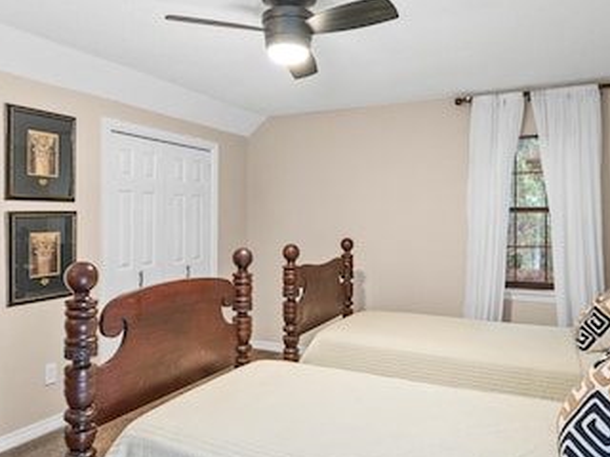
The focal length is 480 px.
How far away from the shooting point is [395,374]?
9.03ft

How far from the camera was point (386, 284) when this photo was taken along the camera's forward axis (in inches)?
172

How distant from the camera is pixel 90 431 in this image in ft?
5.08

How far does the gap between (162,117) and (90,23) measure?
1425 millimetres

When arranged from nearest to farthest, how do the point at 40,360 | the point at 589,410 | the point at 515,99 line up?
the point at 589,410
the point at 40,360
the point at 515,99

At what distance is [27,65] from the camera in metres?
2.88

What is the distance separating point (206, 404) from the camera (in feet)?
5.92

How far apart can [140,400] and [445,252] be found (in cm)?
294

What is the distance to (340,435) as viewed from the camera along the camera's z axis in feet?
5.20

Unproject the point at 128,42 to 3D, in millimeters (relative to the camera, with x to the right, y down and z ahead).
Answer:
(-1060, -1124, 2846)

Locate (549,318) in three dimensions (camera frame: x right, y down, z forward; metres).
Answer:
(1.90, 0.69, 3.80)

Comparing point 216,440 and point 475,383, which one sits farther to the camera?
point 475,383

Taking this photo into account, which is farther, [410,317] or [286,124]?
[286,124]

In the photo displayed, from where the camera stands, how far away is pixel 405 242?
4278mm

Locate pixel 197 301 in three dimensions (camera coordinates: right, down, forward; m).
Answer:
(-0.47, 0.31, 2.13)

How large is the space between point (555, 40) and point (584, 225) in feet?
4.78

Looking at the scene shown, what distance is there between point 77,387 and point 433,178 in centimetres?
332

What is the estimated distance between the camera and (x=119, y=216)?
143 inches

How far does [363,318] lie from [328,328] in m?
0.41

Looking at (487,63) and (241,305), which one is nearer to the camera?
(241,305)

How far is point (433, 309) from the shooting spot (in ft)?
13.7

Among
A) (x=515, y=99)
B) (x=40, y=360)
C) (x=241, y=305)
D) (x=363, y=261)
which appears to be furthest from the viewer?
(x=363, y=261)

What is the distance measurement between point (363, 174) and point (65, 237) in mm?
2513
